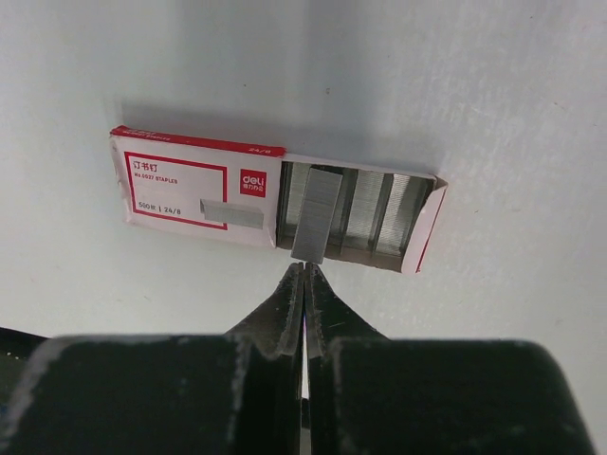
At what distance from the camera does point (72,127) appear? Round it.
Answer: About 15 centimeters
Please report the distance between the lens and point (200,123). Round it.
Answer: About 14 centimeters
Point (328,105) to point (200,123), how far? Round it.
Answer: About 5 centimeters
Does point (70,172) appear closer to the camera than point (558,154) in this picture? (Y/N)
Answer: N
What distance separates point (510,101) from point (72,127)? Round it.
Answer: About 17 centimeters
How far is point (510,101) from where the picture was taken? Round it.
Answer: About 12 centimeters
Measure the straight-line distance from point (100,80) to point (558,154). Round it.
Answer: About 17 centimeters
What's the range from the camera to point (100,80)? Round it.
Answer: About 14 centimeters
